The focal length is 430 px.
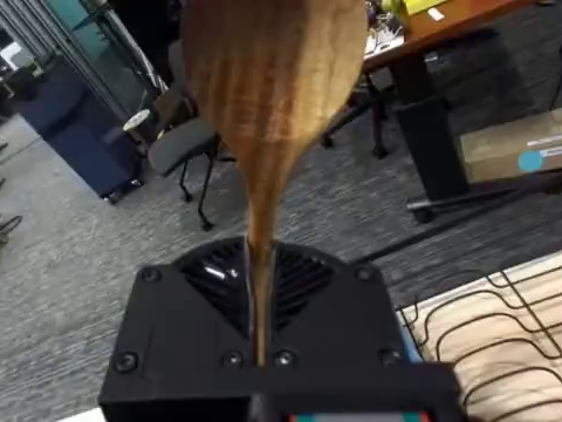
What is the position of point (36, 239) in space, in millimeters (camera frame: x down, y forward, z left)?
(247, 3556, 2096)

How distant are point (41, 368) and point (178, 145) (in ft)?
4.57

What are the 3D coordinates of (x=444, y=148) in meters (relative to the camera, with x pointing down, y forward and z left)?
(-0.212, 1.479, -0.548)

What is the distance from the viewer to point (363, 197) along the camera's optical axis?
6.619ft

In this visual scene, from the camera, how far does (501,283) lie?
1.520ft

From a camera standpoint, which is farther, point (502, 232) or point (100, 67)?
point (100, 67)

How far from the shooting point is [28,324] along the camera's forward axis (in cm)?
260.4

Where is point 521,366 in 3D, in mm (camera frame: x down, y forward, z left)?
(139, 400, -215)

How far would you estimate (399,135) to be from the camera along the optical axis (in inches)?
88.00

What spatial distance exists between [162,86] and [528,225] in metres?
3.19

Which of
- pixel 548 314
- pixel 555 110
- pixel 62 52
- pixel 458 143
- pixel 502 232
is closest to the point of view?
pixel 548 314

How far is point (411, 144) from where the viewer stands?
4.888 ft

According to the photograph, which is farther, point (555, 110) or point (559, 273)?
point (555, 110)

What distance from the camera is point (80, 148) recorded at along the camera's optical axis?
3050 mm

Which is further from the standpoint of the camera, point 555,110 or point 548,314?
point 555,110

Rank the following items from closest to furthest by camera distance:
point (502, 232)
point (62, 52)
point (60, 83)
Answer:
point (502, 232), point (60, 83), point (62, 52)

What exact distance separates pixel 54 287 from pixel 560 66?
312.4 centimetres

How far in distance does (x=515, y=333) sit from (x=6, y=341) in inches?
117.45

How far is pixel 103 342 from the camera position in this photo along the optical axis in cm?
213.7

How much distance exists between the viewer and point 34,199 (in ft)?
14.30

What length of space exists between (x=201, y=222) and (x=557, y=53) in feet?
6.45

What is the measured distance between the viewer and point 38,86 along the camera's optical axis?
2744 millimetres

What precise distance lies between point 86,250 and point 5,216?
7.137 feet
